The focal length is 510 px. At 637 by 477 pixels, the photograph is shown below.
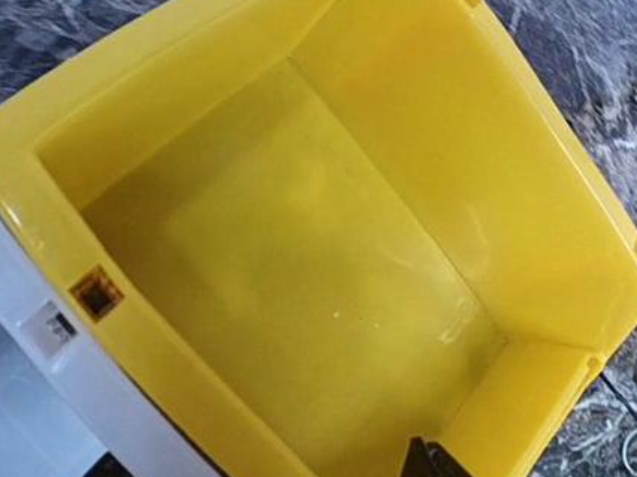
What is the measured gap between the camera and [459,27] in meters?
0.124

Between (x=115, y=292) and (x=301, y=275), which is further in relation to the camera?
(x=301, y=275)

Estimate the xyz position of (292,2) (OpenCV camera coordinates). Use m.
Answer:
(-0.005, -0.057, 0.114)

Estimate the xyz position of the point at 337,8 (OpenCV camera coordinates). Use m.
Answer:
(0.007, -0.070, 0.146)

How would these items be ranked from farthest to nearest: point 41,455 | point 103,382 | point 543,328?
1. point 543,328
2. point 41,455
3. point 103,382

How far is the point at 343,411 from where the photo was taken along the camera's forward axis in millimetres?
168

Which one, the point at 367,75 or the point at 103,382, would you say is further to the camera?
the point at 367,75

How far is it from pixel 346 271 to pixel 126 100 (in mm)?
102

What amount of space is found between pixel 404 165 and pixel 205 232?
71 millimetres

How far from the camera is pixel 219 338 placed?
0.154 m

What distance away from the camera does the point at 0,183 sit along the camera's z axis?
70 mm

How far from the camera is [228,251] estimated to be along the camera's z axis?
158 millimetres

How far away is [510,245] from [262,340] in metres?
0.087

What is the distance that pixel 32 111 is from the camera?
0.242 ft

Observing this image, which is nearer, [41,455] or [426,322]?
[41,455]

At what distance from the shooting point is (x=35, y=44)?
0.146 metres

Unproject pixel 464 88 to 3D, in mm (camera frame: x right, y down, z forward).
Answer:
(42, -41, 137)

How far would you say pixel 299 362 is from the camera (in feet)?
0.537

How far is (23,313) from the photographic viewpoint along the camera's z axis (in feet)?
0.225

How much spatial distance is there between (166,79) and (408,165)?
0.318 feet

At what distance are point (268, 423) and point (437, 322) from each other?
7.3cm

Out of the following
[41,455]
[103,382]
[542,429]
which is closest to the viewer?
[103,382]

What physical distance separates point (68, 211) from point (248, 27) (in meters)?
0.061
